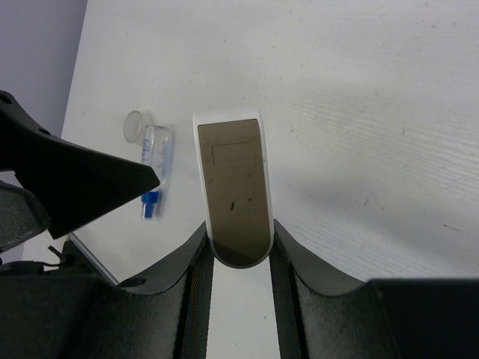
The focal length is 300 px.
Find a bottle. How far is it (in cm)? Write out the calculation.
Location: (157, 151)
Endpoints: (151, 217), (159, 126)
Apparent size = sqrt((159 - 151)^2 + (217 - 126)^2) = 91 px
Physical size: about 12.8 cm
Depth = focal length * physical size / apparent size = 300 * 12.8 / 91 = 42.2 cm
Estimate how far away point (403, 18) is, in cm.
24.2
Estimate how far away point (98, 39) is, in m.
0.552
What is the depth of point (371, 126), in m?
0.254
